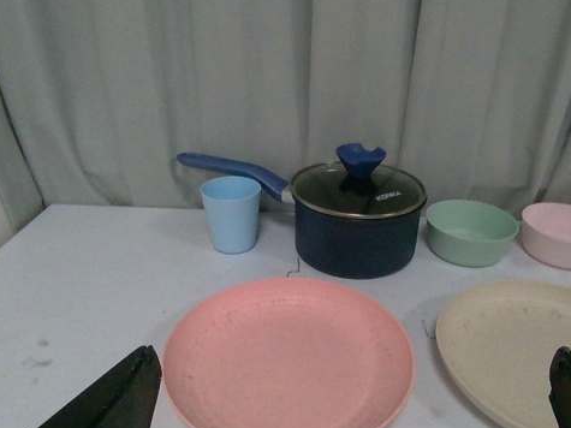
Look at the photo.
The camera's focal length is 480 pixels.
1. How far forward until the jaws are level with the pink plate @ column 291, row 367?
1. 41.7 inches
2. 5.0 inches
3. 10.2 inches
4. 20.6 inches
3.
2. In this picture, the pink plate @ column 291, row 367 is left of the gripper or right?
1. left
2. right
1.
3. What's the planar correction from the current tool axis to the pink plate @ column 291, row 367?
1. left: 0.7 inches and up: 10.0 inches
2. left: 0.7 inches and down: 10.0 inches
2.
